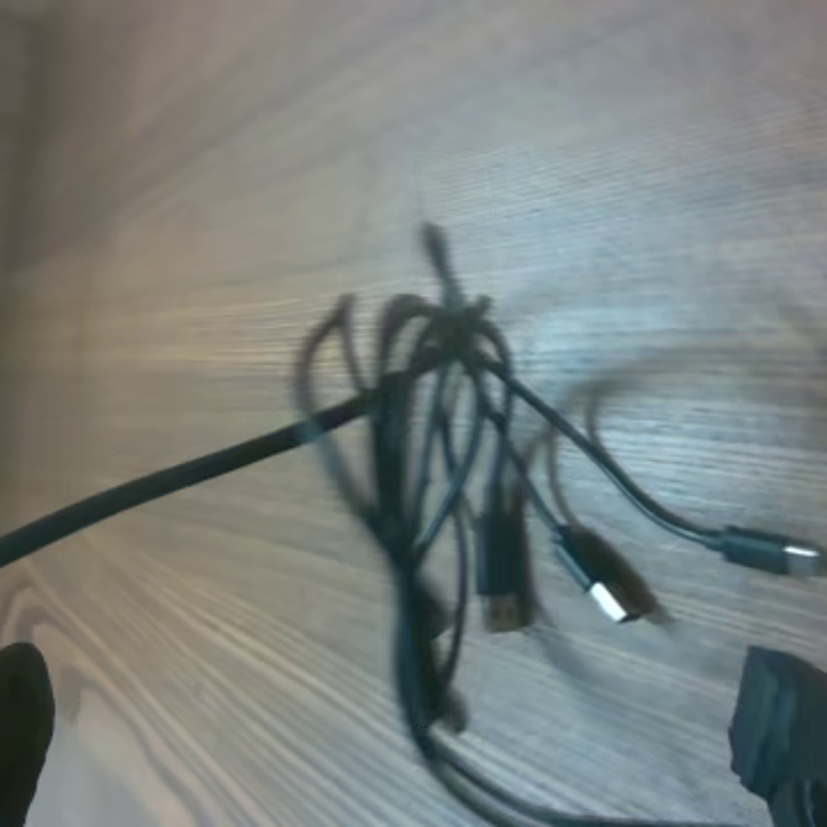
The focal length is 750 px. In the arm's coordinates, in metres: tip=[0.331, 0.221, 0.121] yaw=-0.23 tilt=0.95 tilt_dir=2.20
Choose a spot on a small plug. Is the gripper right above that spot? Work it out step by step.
Small plug: pixel (770, 552)
Where the gripper would land: (798, 600)
Gap right in the picture: about -0.005 m
Gap up in the picture: about 0.012 m
Picture right, in the arm's axes = (cos(yaw), sin(yaw)) = (cos(-0.23), sin(-0.23)) = (0.974, -0.228)
Picture up, in the arm's axes = (-sin(yaw), cos(yaw)) = (0.228, 0.974)
Move = gap right * picture right + gap up * picture up = -0.005 * (0.974, -0.228) + 0.012 * (0.228, 0.974) = (-0.002, 0.013) m
New position = tip + move = (0.331, 0.221) + (-0.002, 0.013) = (0.329, 0.234) m
Length of the move = sqrt((-0.002)^2 + 0.013^2) = 0.013 m
Lined up (within 0.02 m)? 0.013 < 0.02, so yes
